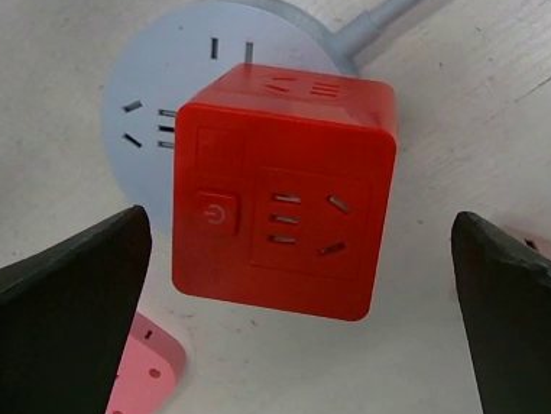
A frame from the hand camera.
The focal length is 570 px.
**If a spotlight crossed the photo starting at the right edge, would it light the pink plastic plug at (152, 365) after or before lighting the centre?**
After.

**Suppose a radar at the camera lens pinged once. Would the echo off the pink plastic plug arrive after the echo off the red cube adapter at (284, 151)?**
Yes.

**Suppose a depth sensor read the red cube adapter as exactly as far away as the pink plastic plug, and the reading for the pink plastic plug was accurate. Was the reading for the red cube adapter too high or too low?**
Too high.

**If this photo were flipped top to bottom, which half would the pink plastic plug appear in, right or left?**
Left.

